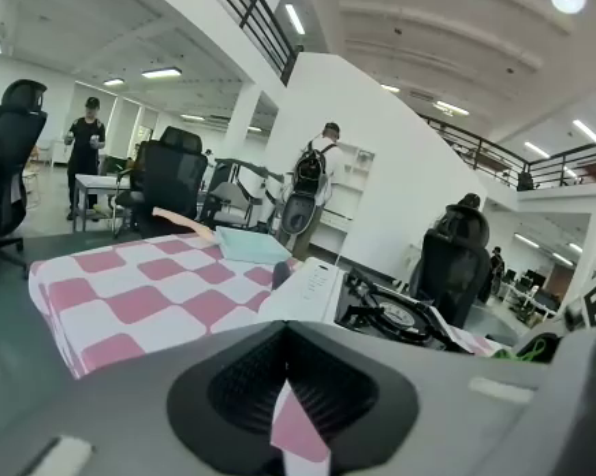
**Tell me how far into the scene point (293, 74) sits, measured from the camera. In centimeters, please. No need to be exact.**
The camera is 326 centimeters from point (293, 74).

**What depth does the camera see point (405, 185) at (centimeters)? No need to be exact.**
It's roughly 302 centimeters from the lens.

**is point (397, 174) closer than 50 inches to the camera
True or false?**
false

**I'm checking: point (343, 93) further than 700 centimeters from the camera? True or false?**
false

